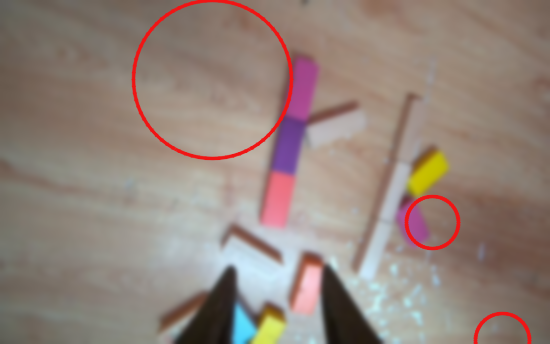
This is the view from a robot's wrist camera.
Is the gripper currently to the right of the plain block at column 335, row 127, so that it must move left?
No.
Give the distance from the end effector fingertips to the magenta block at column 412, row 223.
24.3 centimeters.
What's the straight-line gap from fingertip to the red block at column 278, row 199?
12.9 centimeters.
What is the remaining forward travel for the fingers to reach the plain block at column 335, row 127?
15.9 centimeters.
